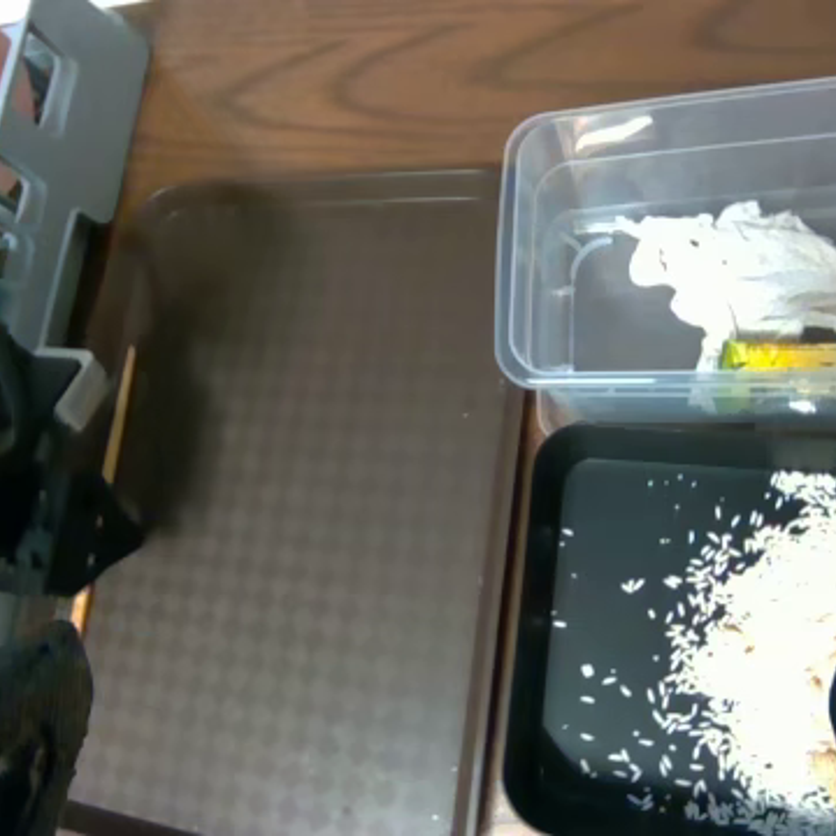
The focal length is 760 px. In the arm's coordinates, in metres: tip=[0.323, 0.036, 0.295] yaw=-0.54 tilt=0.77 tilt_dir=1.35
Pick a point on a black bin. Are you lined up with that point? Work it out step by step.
Black bin: at (644, 607)
Where the gripper would land if lowered vertically: (629, 657)
Error right in the picture ≈ 0.008 m
Error up in the picture ≈ 0.023 m
Picture right, in the arm's axes = (cos(yaw), sin(yaw)) = (cos(-0.54), sin(-0.54)) = (0.858, -0.514)
Picture up, in the arm's axes = (-sin(yaw), cos(yaw)) = (0.514, 0.858)
Move = error right × picture right + error up × picture up = 0.008 × (0.858, -0.514) + 0.023 × (0.514, 0.858) = (0.019, 0.016) m
New position = tip + move = (0.323, 0.036) + (0.019, 0.016) = (0.342, 0.052) m
Length of the move = √(0.019² + 0.016²) = 0.025 m
Lined up (within 0.02 m)? 0.025 ≥ 0.02, so no
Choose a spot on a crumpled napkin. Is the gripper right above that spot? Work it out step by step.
Crumpled napkin: at (783, 261)
Where the gripper would land if lowered vertically: (629, 657)
Error right in the picture ≈ 0.088 m
Error up in the picture ≈ 0.190 m
Picture right, in the arm's axes = (cos(yaw), sin(yaw)) = (cos(-0.54), sin(-0.54)) = (0.858, -0.514)
Picture up, in the arm's axes = (-sin(yaw), cos(yaw)) = (0.514, 0.858)
Move = error right × picture right + error up × picture up = 0.088 × (0.858, -0.514) + 0.190 × (0.514, 0.858) = (0.173, 0.118) m
New position = tip + move = (0.323, 0.036) + (0.173, 0.118) = (0.496, 0.154) m
Length of the move = √(0.173² + 0.118²) = 0.209 m
Lined up (within 0.02 m)? 0.209 ≥ 0.02, so no
